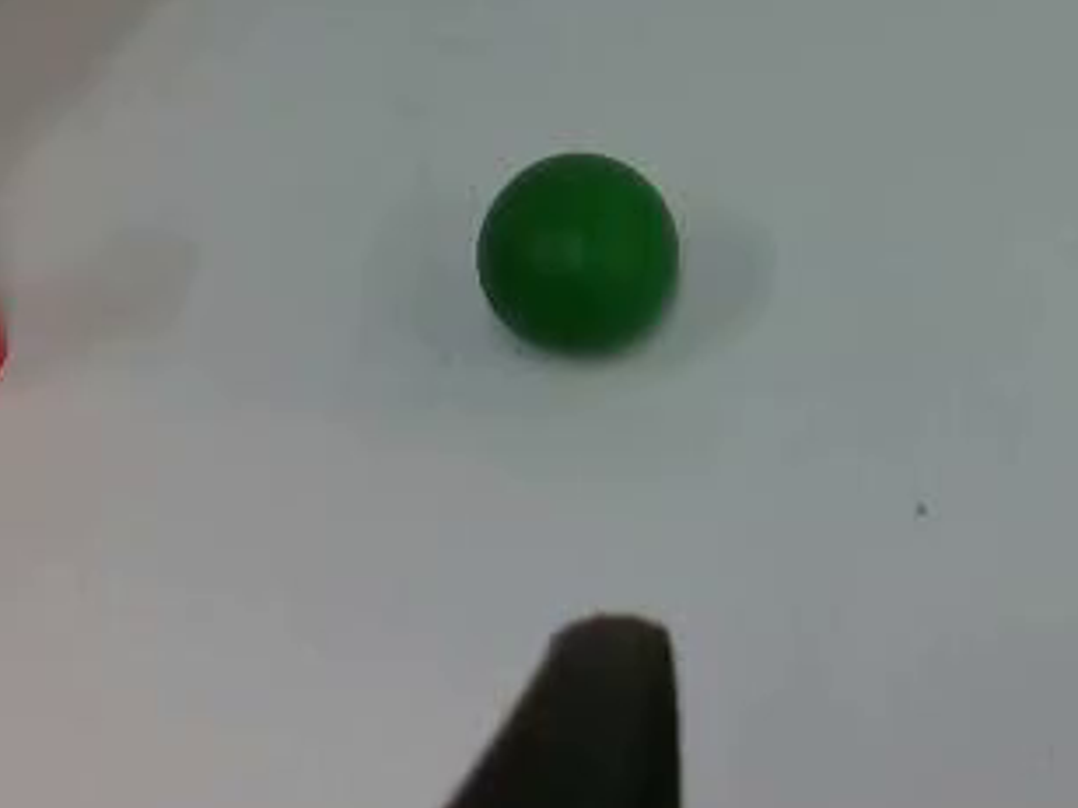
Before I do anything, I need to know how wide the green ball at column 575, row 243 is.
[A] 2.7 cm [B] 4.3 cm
B

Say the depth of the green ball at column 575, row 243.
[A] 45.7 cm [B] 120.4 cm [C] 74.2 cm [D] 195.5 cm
A

